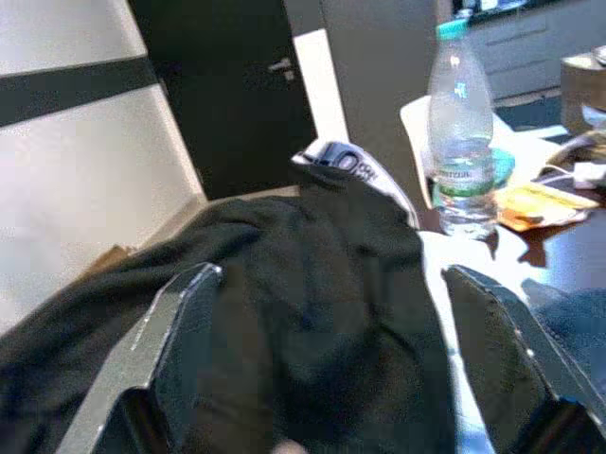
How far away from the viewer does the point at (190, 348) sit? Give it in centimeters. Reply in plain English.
From the lens, the point at (190, 348) is about 8.7 cm away.

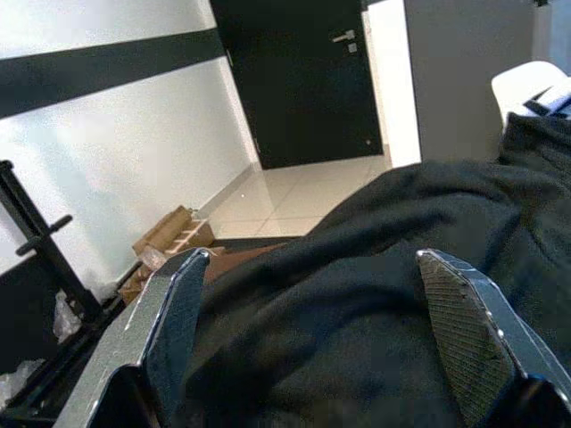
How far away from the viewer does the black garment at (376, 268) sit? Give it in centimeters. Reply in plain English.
From the lens, the black garment at (376, 268) is about 11.6 cm away.

